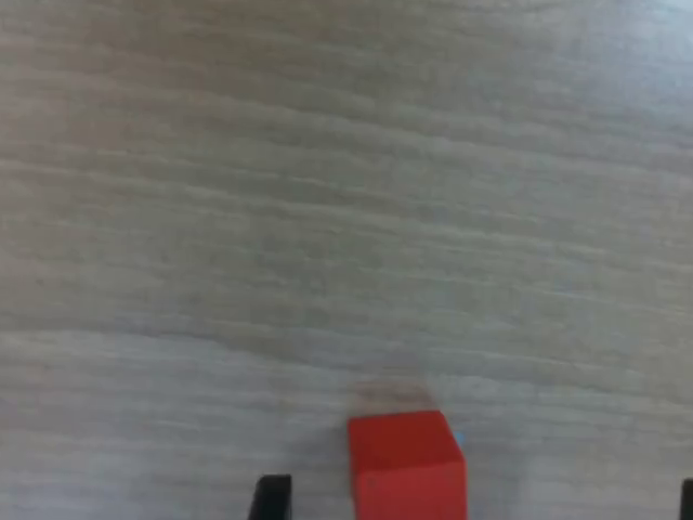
Question: What distance is the spot at pixel (672, 368) from the camera at?
A) 1.7 cm
B) 18.0 cm
C) 8.2 cm
D) 3.7 cm
Answer: B

Question: What's the range from the camera to the spot at pixel (120, 212)?
A) 15.5 cm
B) 10.4 cm
Answer: A

Question: How far does the camera sit from the spot at pixel (90, 472)?
A) 34.8 cm
B) 8.5 cm
C) 17.2 cm
D) 4.2 cm
Answer: C

Question: Roughly how far is the spot at pixel (466, 335) from the spot at pixel (449, 157) in the actual scene?
A) 4.6 cm
B) 3.0 cm
Answer: A

Question: Camera distance of the spot at pixel (220, 286)?
A) 8.2 cm
B) 16.2 cm
C) 32.2 cm
Answer: B

Question: The spot at pixel (623, 198) — depth?
A) 16.6 cm
B) 4.1 cm
C) 8.2 cm
Answer: A

